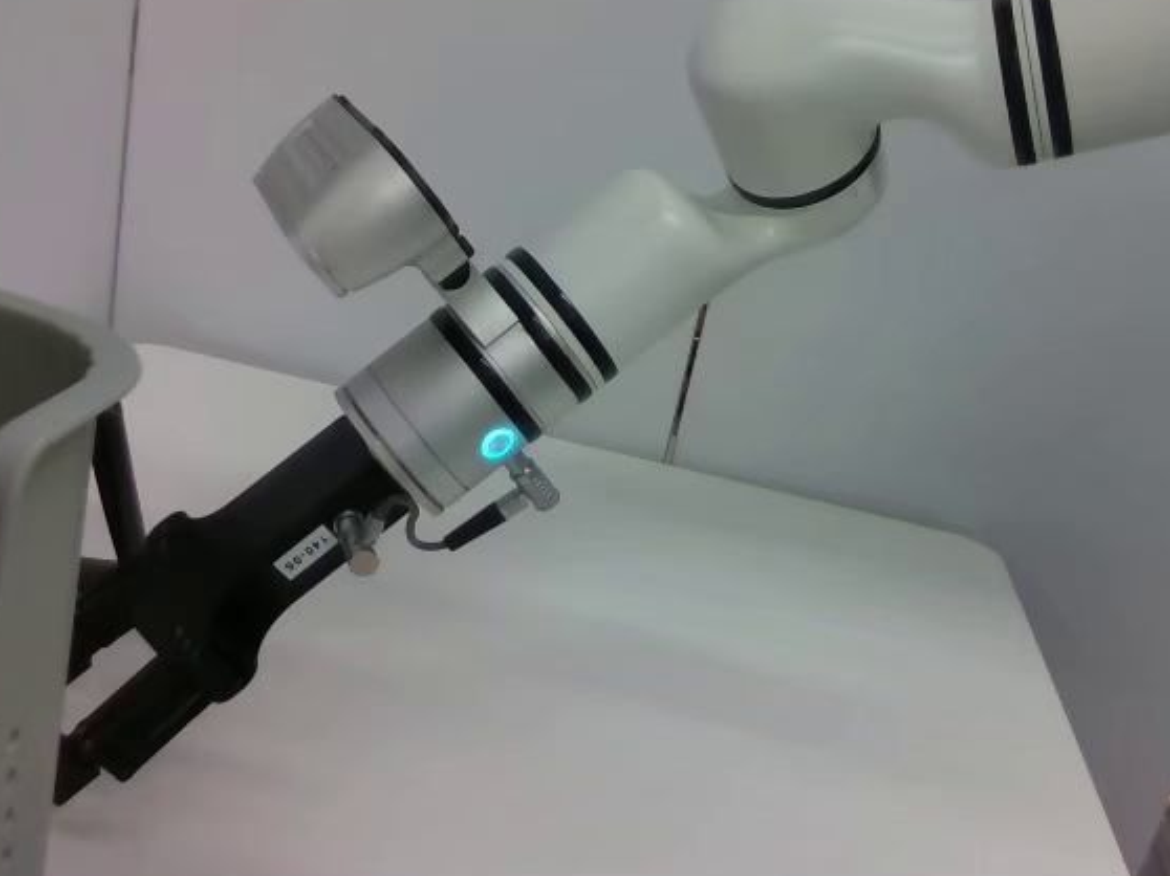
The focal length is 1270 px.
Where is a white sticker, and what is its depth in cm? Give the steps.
Pixel: (319, 541)
Edge pixels: (281, 571), (329, 534)
Size in pixels = √((329 - 281)² + (571 - 534)²) = 61 px
True size ≈ 1.9 cm
Distance = focal length × true size / size in pixels = 1270 × 1.9 / 61 = 39.6 cm
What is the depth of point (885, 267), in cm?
78.3
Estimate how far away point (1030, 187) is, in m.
0.763
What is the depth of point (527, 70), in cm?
77.3
